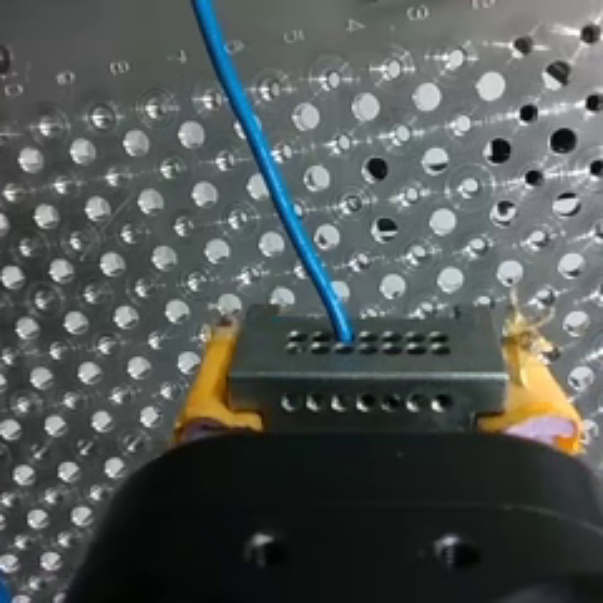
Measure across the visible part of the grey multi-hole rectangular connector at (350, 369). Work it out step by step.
Physical size ~ 4.2 cm
Edges: (232, 369), (503, 369)
Size in pixels = 503 - 232 = 271 px
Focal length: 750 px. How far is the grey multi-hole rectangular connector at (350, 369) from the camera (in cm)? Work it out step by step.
Depth = focal length * physical size / size in pixels = 750 * 4.2 / 271 = 11.6 cm
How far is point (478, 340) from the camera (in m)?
0.122
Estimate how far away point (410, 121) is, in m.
0.243
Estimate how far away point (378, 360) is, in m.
0.117
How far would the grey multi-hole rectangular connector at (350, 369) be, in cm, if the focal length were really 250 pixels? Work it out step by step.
Depth = focal length * physical size / size in pixels = 250 * 4.2 / 271 = 3.9 cm
